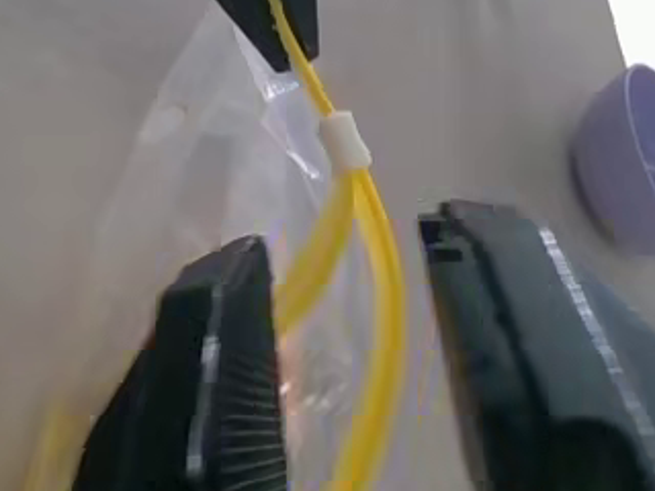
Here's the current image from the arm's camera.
the depth at the spot at (x=1, y=7) (inches)? 8.5in
Distance between the spot at (x=209, y=428) and the spot at (x=1, y=7) please
(Unit: inches) 7.3in
Relative to the camera, is the spot at (x=50, y=43) nearer than the spot at (x=209, y=428)? Answer yes or no. no
How far back from the lens is the spot at (x=44, y=109) (inches)? 8.7in
